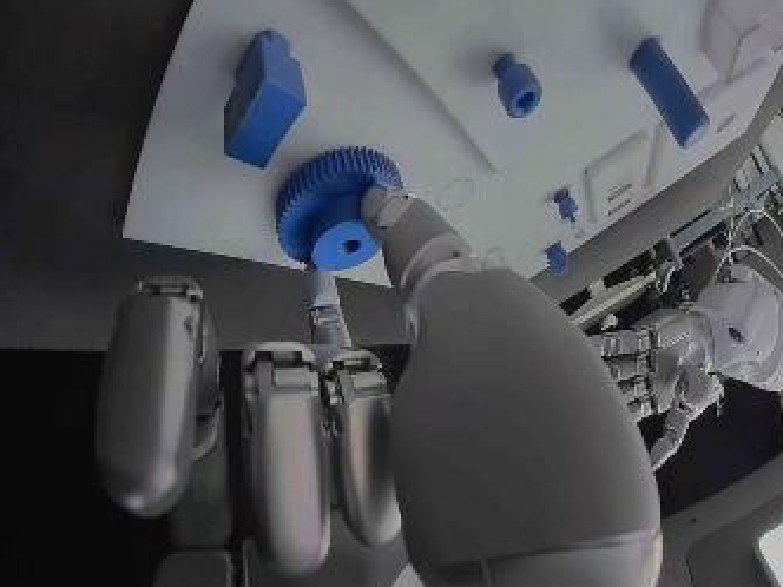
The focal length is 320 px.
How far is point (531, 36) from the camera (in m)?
0.082
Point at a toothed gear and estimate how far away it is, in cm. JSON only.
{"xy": [338, 203], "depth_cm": 12.2}
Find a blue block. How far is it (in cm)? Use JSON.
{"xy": [262, 95], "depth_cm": 6.0}
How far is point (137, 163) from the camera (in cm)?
8.3
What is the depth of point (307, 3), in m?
0.067
